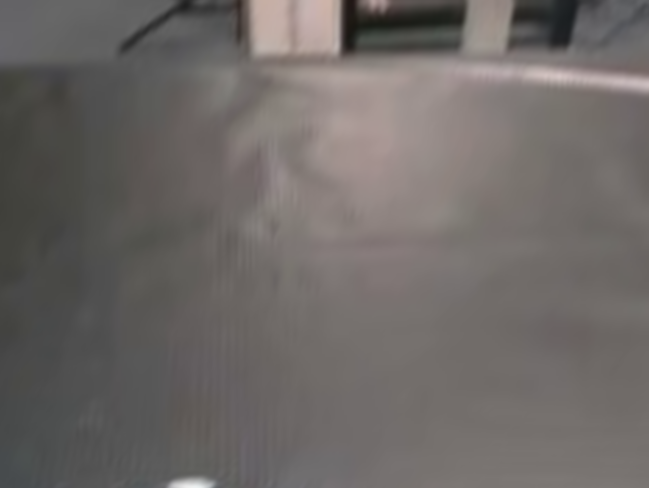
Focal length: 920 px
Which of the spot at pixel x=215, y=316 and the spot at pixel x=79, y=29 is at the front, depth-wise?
The spot at pixel x=215, y=316
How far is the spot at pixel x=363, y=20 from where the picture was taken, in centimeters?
223.5 cm
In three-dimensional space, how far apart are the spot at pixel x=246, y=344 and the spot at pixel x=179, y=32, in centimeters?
220.8 cm
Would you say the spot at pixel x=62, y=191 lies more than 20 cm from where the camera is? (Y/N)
Y
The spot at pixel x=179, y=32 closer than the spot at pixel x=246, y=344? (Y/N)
N
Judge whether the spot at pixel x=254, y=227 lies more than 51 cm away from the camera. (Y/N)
N
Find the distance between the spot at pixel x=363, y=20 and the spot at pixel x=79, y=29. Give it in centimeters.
77.3 cm
